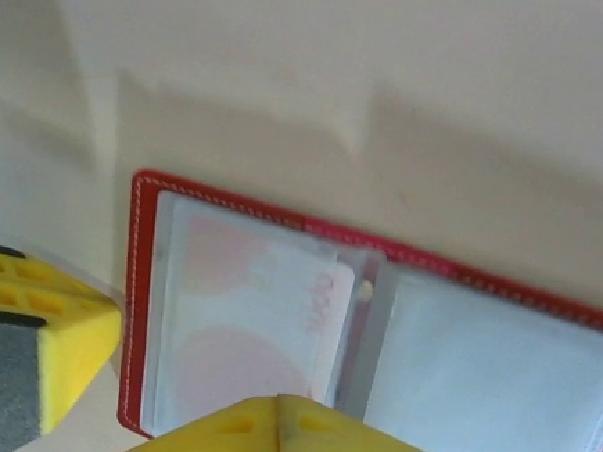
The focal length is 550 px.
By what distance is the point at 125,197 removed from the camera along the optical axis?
0.181m

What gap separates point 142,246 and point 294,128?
0.066 m

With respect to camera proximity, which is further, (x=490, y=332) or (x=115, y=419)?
(x=115, y=419)

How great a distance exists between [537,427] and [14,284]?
5.66 inches

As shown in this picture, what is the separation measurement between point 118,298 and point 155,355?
2.6cm

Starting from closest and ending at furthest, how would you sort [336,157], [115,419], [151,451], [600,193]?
[151,451] → [600,193] → [336,157] → [115,419]

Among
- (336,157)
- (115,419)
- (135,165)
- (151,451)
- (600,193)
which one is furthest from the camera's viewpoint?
(115,419)

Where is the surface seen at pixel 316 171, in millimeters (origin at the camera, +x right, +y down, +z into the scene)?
(4, -15, 151)

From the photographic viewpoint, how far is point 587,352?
0.127m

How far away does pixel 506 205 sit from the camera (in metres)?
0.134

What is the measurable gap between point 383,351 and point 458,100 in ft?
0.221

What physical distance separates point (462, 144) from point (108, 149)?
112 mm

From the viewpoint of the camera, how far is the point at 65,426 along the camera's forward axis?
0.745ft

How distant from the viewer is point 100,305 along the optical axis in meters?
0.165

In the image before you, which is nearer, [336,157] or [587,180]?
[587,180]

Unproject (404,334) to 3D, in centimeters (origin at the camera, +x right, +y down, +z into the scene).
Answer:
(2.7, 2.9, 14.4)

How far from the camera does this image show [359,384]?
15.4 cm

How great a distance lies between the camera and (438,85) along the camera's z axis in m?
0.133

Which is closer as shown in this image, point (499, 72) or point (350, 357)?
point (499, 72)

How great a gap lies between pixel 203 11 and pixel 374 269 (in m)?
0.086

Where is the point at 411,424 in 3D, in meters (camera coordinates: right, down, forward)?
(0.029, 0.054, 0.148)

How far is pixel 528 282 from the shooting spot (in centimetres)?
13.7

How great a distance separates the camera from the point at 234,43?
15.1 centimetres
